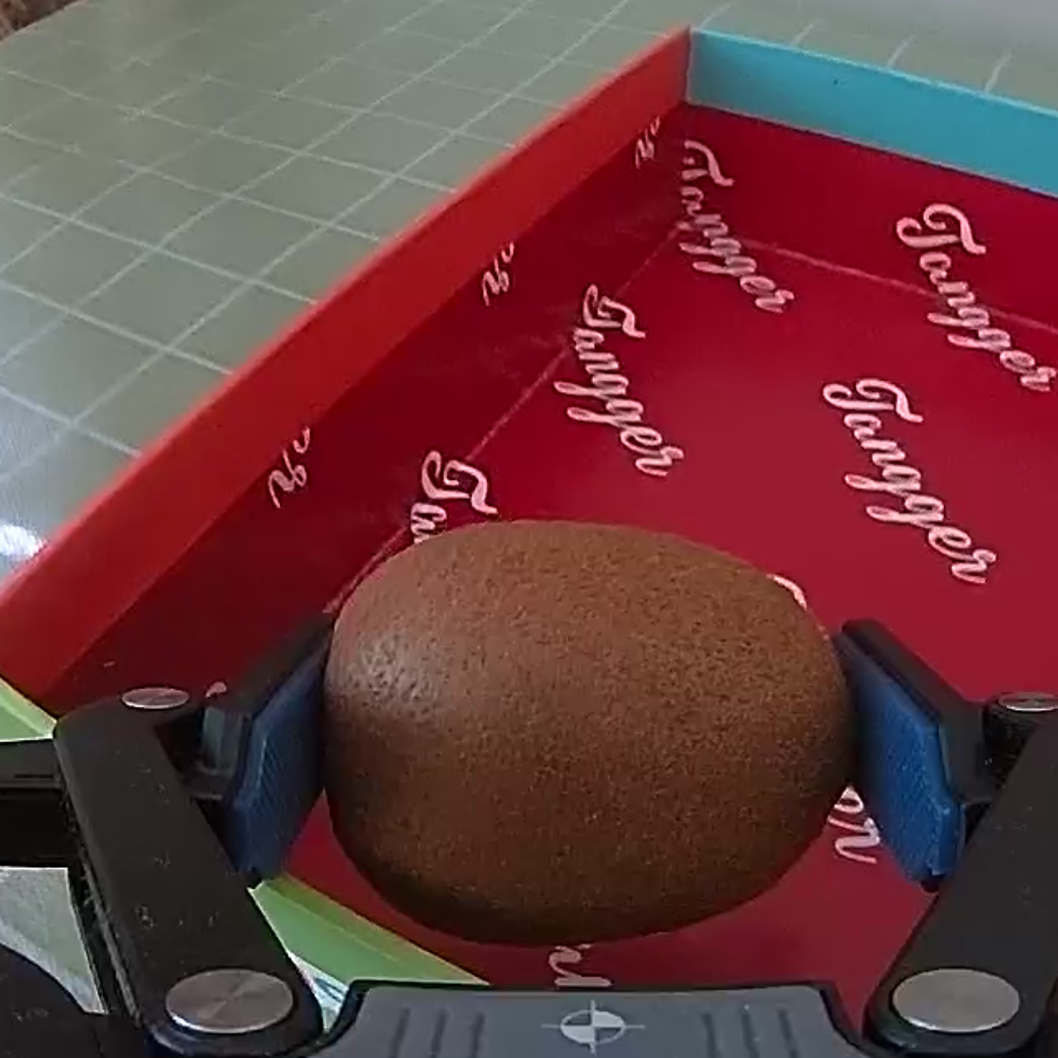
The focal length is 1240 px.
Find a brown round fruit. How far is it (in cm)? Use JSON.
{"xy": [572, 730], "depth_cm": 11.3}
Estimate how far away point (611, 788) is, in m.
0.11
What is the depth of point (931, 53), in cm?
45.5
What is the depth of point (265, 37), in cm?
46.7
